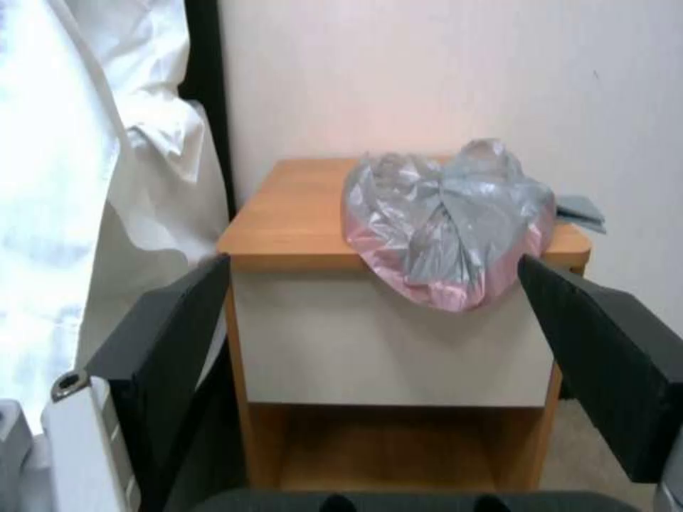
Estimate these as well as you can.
nearer the camera? point (388, 59) or point (171, 58) Answer: point (171, 58)
Distance of point (642, 276) from camera < 30 centimetres? (Y/N) Answer: N
How much farther into the scene does point (442, 112) lie than point (191, 379)? Answer: 53.0 centimetres
distance from camera to point (258, 200)? Answer: 48.7 centimetres
Report the depth value at point (574, 95). Answer: 60.6 centimetres
